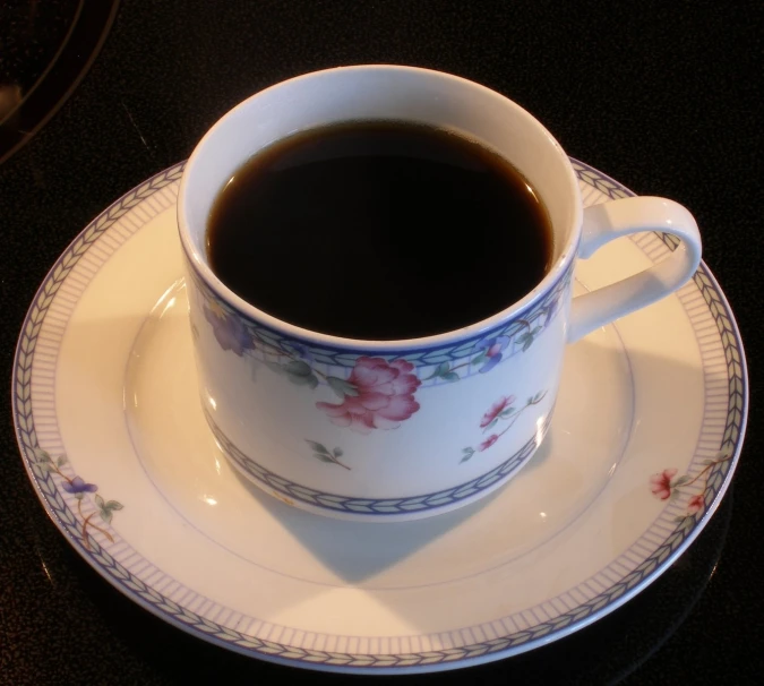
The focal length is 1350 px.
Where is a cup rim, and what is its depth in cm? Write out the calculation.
Location: (397, 342)
Edges: (180, 237), (577, 240)
Span in the image = √((577 − 180)² + (240 − 237)²) = 397 px
True span ≈ 7.7 cm
Distance = focal length × true span / span in the image = 1350 × 7.7 / 397 = 26.2 cm
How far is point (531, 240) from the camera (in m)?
0.30
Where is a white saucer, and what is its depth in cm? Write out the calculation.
Location: (365, 569)
Edges: (19, 445), (721, 496)
Span in the image = √((721 − 19)² + (496 − 445)²) = 704 px
True span ≈ 16.1 cm
Distance = focal length × true span / span in the image = 1350 × 16.1 / 704 = 30.9 cm
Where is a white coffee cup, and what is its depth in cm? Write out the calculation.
Location: (422, 383)
Edges: (237, 464), (572, 170)
Span in the image = √((572 − 237)² + (464 − 170)²) = 446 px
True span ≈ 9.4 cm
Distance = focal length × true span / span in the image = 1350 × 9.4 / 446 = 28.5 cm
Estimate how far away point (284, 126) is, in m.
0.32
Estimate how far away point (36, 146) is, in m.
0.41
